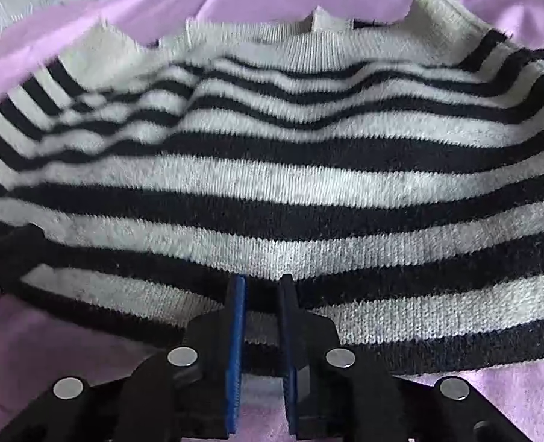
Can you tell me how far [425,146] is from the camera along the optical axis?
14.1 cm

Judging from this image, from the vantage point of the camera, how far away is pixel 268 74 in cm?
19.7

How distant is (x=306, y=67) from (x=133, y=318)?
16.9 cm

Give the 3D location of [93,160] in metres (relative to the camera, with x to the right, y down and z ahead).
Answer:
(-0.090, -0.030, 0.170)

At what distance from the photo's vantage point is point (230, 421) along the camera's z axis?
69 millimetres

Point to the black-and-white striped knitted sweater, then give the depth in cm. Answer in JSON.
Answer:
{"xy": [320, 168], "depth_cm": 14.0}

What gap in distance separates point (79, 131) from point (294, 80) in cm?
13.3

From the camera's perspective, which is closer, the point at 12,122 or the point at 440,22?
the point at 440,22

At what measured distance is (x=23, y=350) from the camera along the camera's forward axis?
0.130m

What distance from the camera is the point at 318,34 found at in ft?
0.786

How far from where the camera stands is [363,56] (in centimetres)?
21.2

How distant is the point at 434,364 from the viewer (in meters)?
0.101

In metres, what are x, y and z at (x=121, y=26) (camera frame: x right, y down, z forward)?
(-0.177, -0.226, 0.369)

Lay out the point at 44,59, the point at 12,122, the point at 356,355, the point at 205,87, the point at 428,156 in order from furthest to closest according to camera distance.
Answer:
the point at 44,59
the point at 12,122
the point at 205,87
the point at 428,156
the point at 356,355

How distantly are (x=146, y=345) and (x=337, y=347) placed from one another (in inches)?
2.87

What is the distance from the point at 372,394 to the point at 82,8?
58.4 centimetres

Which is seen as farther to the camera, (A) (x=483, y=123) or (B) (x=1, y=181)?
(B) (x=1, y=181)

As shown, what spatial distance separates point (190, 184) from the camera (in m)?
0.141
